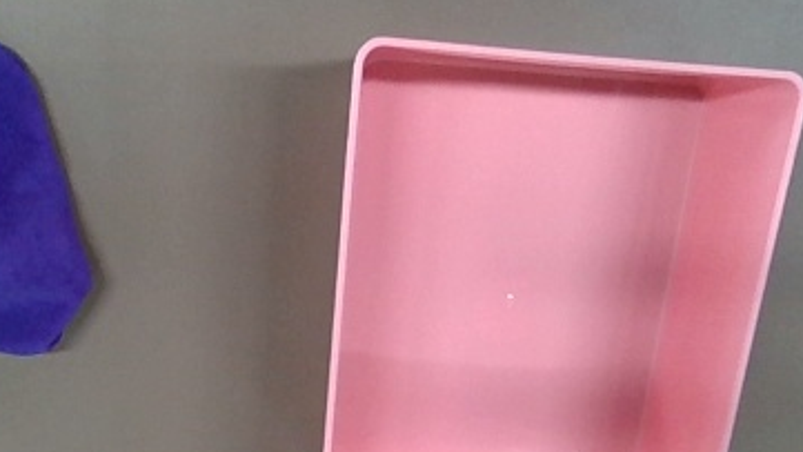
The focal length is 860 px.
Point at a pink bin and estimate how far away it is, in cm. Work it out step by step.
Location: (561, 217)
Endpoints: (336, 307), (750, 343)
Apparent span = √((750 - 336)² + (343 - 307)²) = 416 px
Physical span ≈ 25.3 cm
Depth = focal length × physical span / apparent span = 860 × 25.3 / 416 = 52.3 cm
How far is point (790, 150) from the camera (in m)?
0.458
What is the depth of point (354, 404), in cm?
59.7
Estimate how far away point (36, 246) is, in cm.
53.2
